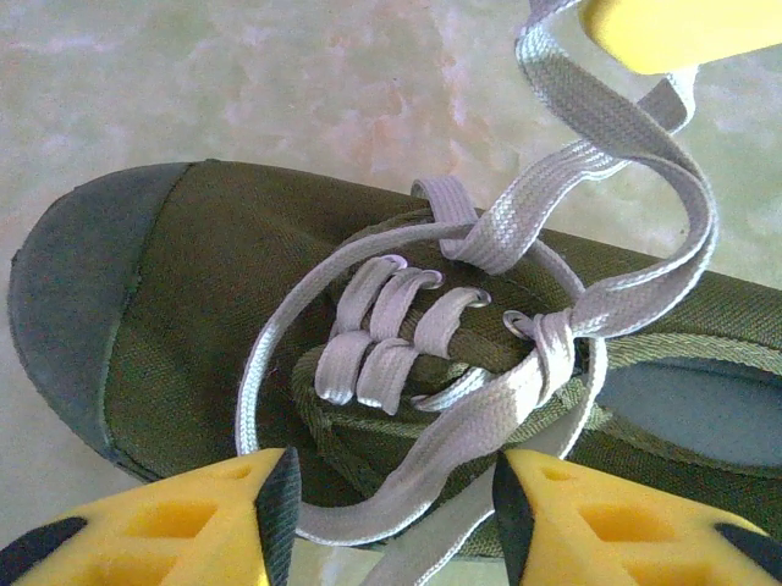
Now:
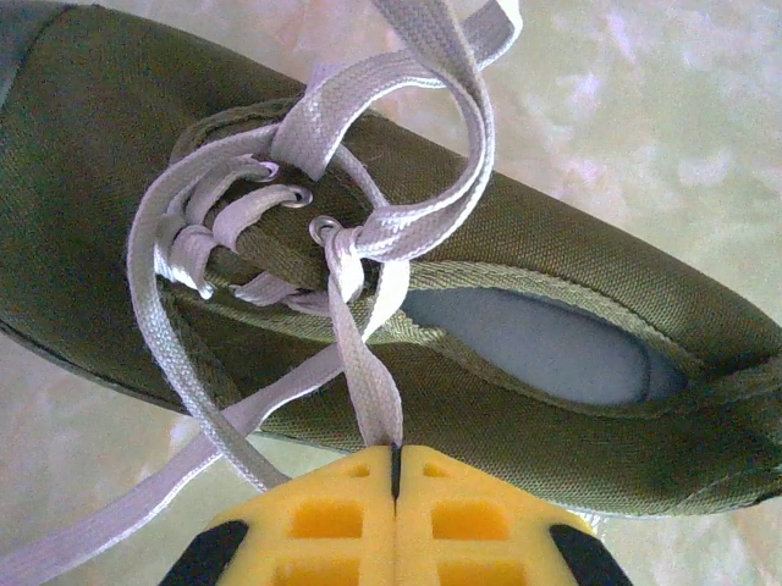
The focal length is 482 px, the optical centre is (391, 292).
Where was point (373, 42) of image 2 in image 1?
[438, 155]
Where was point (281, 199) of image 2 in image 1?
[469, 300]
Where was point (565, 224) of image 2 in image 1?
[710, 285]
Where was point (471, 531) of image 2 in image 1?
on the gripper
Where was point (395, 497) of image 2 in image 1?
on the gripper
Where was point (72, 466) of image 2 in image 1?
out of view
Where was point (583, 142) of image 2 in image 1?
[653, 211]
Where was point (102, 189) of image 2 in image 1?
[251, 323]
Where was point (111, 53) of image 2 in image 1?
[239, 196]
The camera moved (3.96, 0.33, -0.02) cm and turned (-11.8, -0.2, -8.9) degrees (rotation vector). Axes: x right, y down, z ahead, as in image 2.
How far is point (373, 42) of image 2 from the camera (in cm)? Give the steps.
Match in image 1: (438, 155)
Lens distortion: small
With the camera's turn undone = (438, 155) rotated by (11.8, 0.2, 8.9) degrees = (474, 50)
Parallax in x = 474 - 373 = 101 px
Pixels from centre = 474 - 391 = 83 px
Depth = (focal length · move right - pixels from centre · move ahead) / parallax = (482 · 3.96 - 83 · (-0.02)) / 101 = (1908.72 - (-1.66)) / 101 = 1910.38 / 101 = 18.9 cm
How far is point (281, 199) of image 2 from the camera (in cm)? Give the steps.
Match in image 1: (469, 300)
Lens distortion: small
With the camera's turn undone = (469, 300) rotated by (11.8, 0.2, 8.9) degrees = (478, 212)
Parallax in x = 478 - 281 = 197 px
Pixels from centre = 478 - 391 = 87 px
Depth = (focal length · move right - pixels from centre · move ahead) / parallax = (482 · 3.96 - 87 · (-0.02)) / 197 = (1908.72 - (-1.74)) / 197 = 1910.46 / 197 = 9.7 cm
